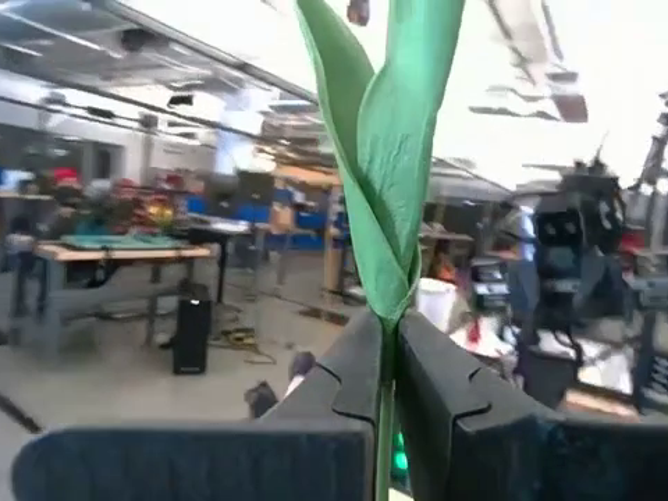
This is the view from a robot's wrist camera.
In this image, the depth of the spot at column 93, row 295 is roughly 342.6 cm.
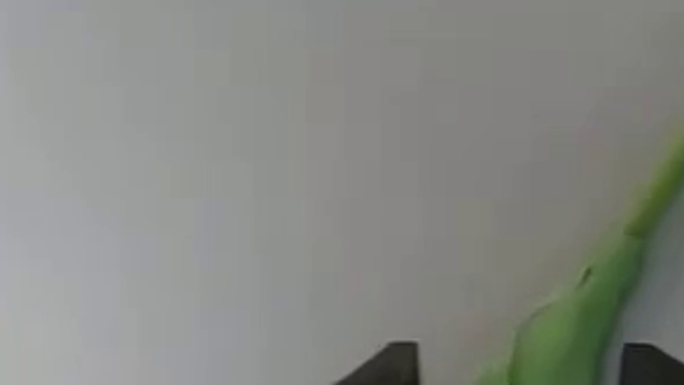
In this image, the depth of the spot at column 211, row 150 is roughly 16.8 cm.
